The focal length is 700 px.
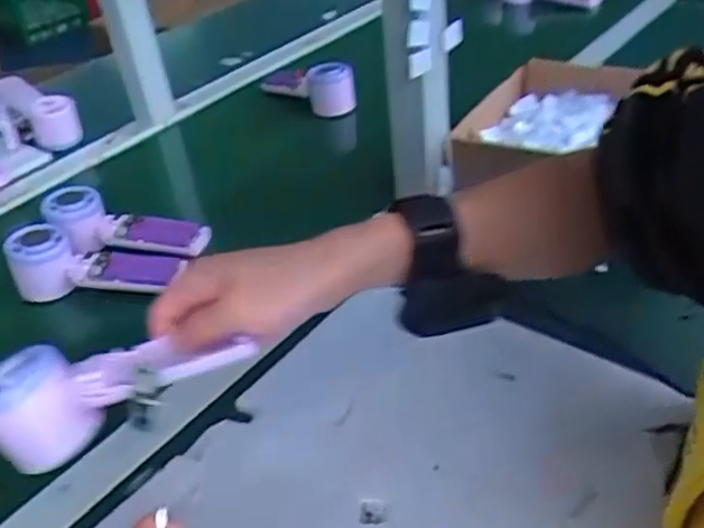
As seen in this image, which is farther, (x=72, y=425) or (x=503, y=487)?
(x=503, y=487)

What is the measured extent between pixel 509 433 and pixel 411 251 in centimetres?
14.4

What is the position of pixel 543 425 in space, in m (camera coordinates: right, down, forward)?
(0.128, 0.108, 0.474)

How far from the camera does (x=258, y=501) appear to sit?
17.39 inches

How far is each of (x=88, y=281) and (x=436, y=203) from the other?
0.352m

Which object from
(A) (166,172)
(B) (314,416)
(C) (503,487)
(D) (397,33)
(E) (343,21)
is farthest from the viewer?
(E) (343,21)

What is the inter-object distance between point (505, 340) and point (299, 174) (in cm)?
52.4

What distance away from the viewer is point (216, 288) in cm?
40.0

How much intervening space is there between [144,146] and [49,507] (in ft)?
1.928

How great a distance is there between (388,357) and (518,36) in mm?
891

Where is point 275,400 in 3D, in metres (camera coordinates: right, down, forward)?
(-0.055, 0.097, 0.499)

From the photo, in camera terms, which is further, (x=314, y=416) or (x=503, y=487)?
(x=314, y=416)

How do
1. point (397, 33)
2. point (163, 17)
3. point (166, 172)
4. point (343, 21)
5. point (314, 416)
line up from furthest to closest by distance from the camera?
1. point (163, 17)
2. point (343, 21)
3. point (166, 172)
4. point (397, 33)
5. point (314, 416)

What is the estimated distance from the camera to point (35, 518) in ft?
1.489

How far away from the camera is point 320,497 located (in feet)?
1.454

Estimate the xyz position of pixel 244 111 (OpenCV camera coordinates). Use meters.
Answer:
(-0.156, -0.223, 1.022)

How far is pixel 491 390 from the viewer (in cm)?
50.0

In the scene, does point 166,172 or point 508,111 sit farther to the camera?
point 166,172

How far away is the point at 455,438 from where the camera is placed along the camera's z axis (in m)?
0.470

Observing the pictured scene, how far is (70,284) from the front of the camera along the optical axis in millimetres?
637

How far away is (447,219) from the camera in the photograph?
435 mm

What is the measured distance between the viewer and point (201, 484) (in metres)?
0.453

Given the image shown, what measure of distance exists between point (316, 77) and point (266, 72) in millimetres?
275
